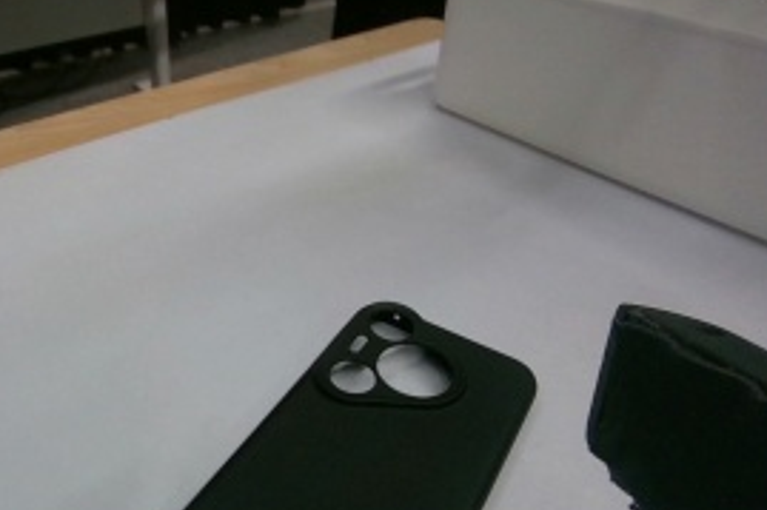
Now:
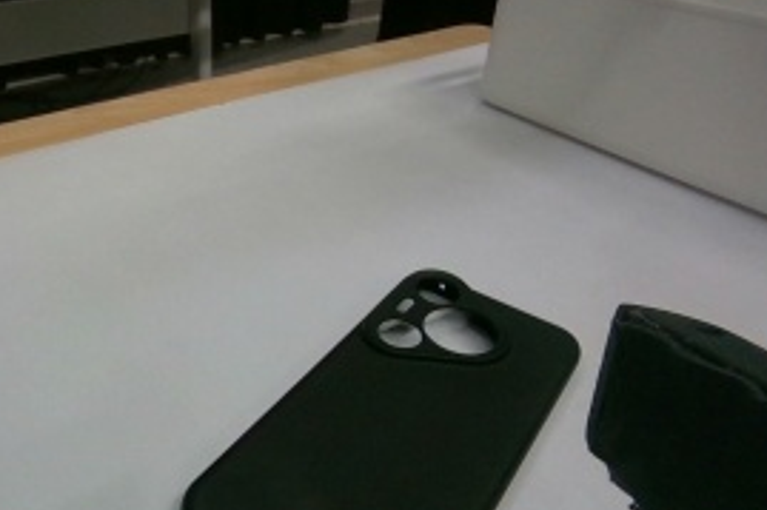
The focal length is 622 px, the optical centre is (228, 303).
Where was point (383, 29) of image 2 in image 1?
[337, 22]
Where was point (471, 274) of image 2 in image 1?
[427, 301]
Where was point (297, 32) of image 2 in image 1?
[255, 19]
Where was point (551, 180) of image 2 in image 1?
[506, 191]
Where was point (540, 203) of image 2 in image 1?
[495, 217]
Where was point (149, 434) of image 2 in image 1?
[94, 503]
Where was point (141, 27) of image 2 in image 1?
[94, 20]
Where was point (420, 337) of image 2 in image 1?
[374, 380]
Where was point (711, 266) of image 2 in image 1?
[665, 279]
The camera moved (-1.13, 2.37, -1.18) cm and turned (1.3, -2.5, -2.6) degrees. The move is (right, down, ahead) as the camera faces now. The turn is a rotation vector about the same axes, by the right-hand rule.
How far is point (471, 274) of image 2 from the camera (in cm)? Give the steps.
Same point in image 1: (427, 301)
Lens distortion: small
Corrected for the turn = (427, 301) rotated by (-1.3, 2.5, 2.6) degrees = (457, 325)
Parallax in y = 325 - 274 = 51 px
Pixels from centre = 325 - 303 = 22 px
Depth = (focal length × move down - pixels from centre × move ahead) / parallax = (622 × 2.37 - 22 × (-1.18)) / 51 = (1474.14 - (-25.96)) / 51 = 1500.1 / 51 = 29.4 cm
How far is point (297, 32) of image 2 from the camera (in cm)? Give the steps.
Same point in image 1: (255, 19)
Lens distortion: small
Corrected for the turn = (255, 19) rotated by (-1.3, 2.5, 2.6) degrees = (294, 37)
Parallax in y = 37 - 32 = 5 px, too small to triangulate
Depth by eye ≈ 259.5 cm
